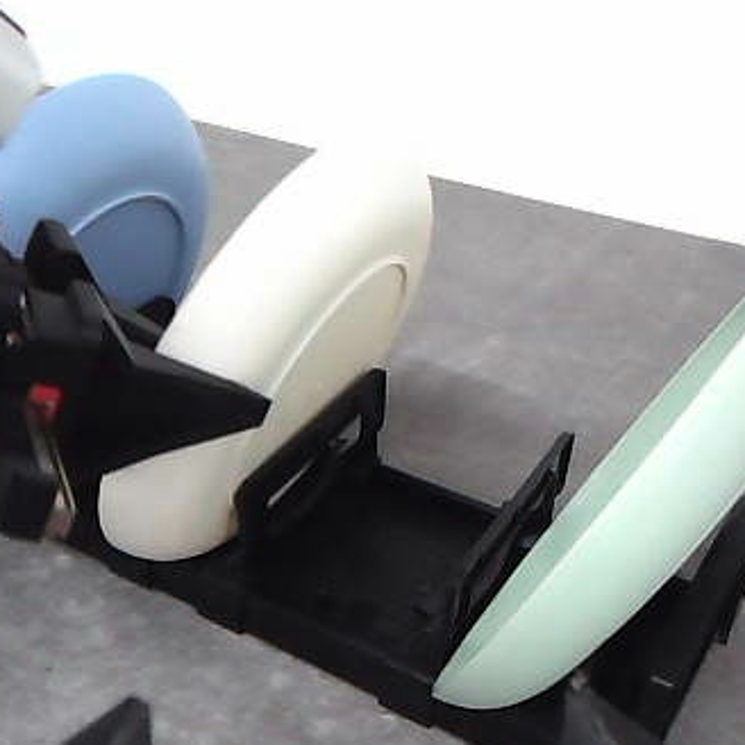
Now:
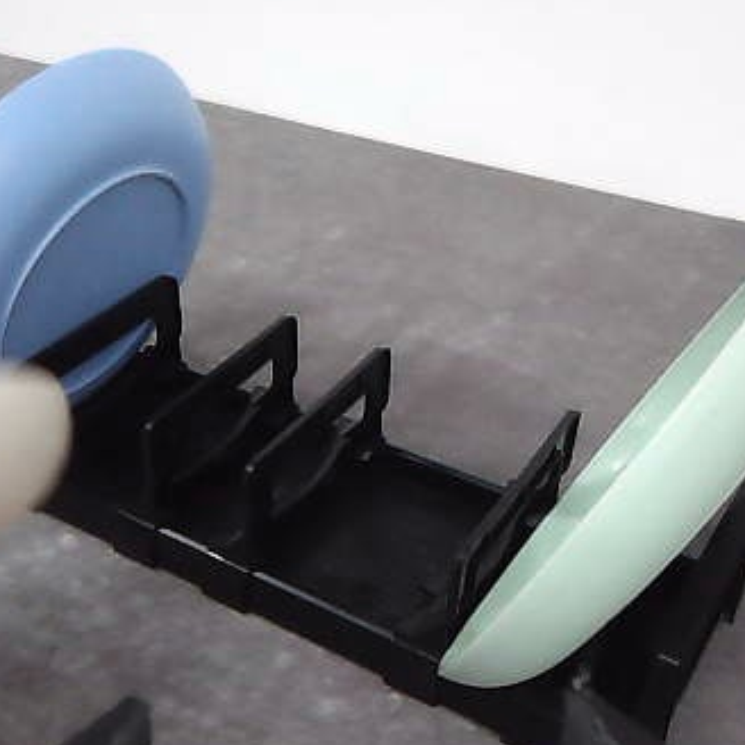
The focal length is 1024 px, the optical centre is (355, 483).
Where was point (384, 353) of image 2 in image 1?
[380, 373]
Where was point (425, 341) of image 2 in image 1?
[421, 362]
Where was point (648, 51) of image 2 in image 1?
[641, 75]
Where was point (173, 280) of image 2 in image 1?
[171, 301]
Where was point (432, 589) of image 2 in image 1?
[428, 609]
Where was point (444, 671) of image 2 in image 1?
[438, 692]
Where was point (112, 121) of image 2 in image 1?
[110, 145]
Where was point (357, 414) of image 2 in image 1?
[353, 434]
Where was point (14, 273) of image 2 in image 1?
hidden
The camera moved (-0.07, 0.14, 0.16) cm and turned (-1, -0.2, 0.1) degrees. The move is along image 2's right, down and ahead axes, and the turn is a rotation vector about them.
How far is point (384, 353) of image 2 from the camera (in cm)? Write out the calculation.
Match in image 1: (380, 373)
Lens distortion: small
Without the rotation = (380, 373) rotated by (1, 0.2, -0.1) degrees = (383, 355)
Disparity in y = 355 - 353 = 2 px, too small to triangulate
Depth ≈ 45.7 cm
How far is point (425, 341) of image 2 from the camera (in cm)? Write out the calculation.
Match in image 1: (421, 362)
Lens distortion: small
Without the rotation = (421, 362) rotated by (1, 0.2, -0.1) degrees = (425, 344)
Disparity in y = 344 - 341 = 3 px, too small to triangulate
Depth ≈ 59.9 cm
